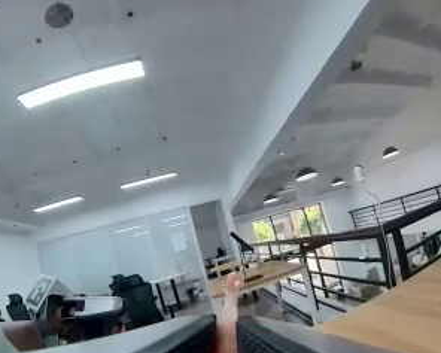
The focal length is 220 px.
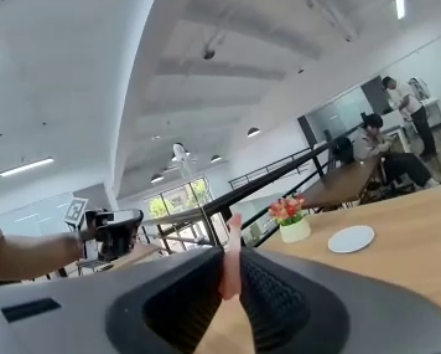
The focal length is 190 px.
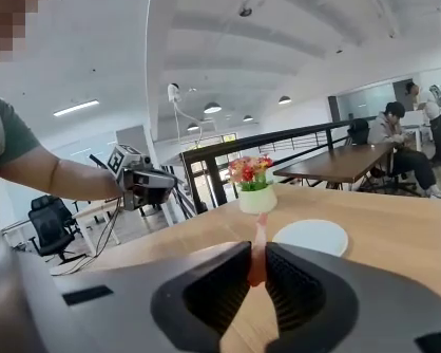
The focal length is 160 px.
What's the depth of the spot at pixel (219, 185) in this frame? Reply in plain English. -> From where the picture was taken, the spot at pixel (219, 185) is about 1.04 metres away.
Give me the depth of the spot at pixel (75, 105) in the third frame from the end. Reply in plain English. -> From the lens, the spot at pixel (75, 105) in the third frame from the end is about 3.30 metres away.
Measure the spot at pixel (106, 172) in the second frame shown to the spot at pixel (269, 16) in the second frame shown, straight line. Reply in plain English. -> The Euclidean distance from the spot at pixel (106, 172) in the second frame shown to the spot at pixel (269, 16) in the second frame shown measures 5.63 metres.
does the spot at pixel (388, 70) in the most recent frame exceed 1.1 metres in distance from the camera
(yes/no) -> yes
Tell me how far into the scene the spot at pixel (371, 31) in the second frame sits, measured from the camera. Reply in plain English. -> Seen from the camera, the spot at pixel (371, 31) in the second frame lies at a depth of 3.44 metres.
